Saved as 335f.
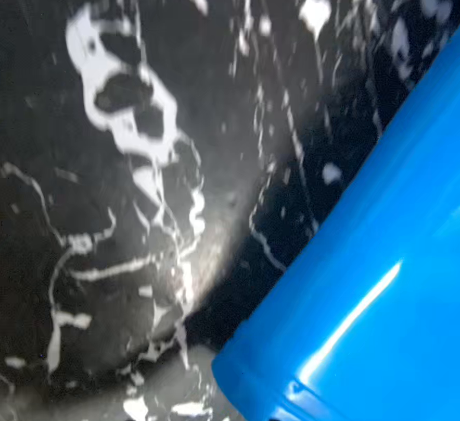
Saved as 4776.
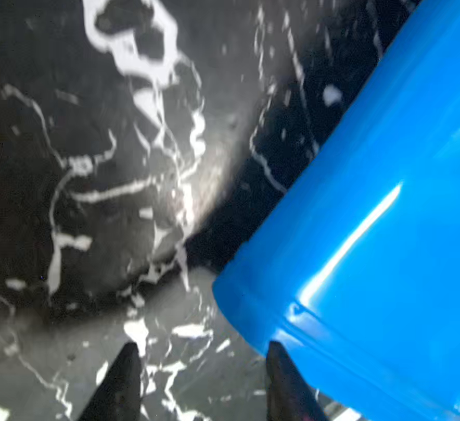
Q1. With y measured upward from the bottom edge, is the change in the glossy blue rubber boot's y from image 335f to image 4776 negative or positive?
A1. Positive.

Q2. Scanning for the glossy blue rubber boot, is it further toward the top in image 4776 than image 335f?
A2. Yes.

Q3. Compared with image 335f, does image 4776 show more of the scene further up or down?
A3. Down.

